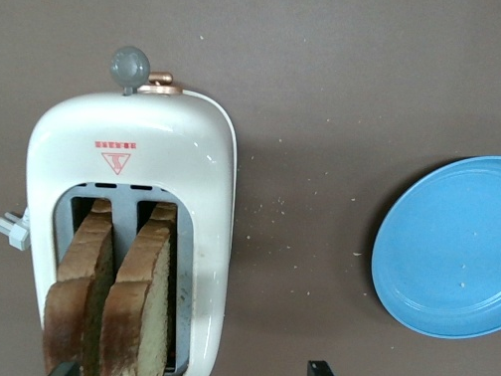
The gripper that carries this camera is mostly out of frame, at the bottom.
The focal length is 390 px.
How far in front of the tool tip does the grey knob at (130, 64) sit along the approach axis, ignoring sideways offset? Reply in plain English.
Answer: To be level with the grey knob at (130, 64), the gripper must still advance 72 mm.
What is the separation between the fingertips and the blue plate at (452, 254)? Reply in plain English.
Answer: The straight-line distance between the gripper tips and the blue plate at (452, 254) is 352 mm.
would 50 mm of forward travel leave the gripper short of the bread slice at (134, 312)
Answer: no
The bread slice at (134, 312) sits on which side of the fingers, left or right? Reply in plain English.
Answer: To bring the tool in line with the bread slice at (134, 312), nudge it left.
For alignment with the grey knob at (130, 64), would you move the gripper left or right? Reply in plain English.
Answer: Relative to my fingers, the grey knob at (130, 64) is on my left.
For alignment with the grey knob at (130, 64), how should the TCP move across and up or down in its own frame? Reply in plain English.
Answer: Aligning the claw with the grey knob at (130, 64) in gripper coordinates takes 41 mm to the left and 149 mm up.
